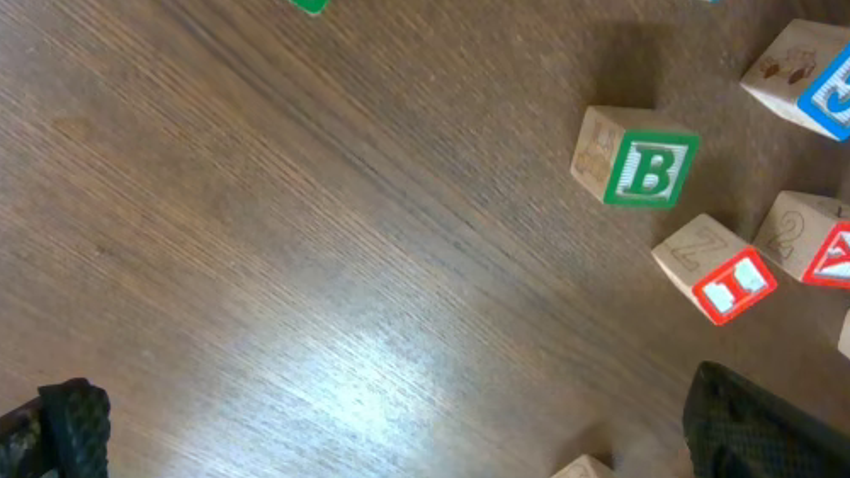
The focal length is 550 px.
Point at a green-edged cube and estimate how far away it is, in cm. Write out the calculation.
Position in the image: (634, 145)
Edges: (579, 142), (687, 173)
Size in the image = √((687 - 579)² + (173 - 142)²) = 112 px
Physical size ≈ 4.0 cm
Depth = focal length × physical size / size in the image = 550 × 4.0 / 112 = 19.6 cm
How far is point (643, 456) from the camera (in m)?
0.32
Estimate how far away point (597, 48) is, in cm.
21.0
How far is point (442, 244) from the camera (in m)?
0.24
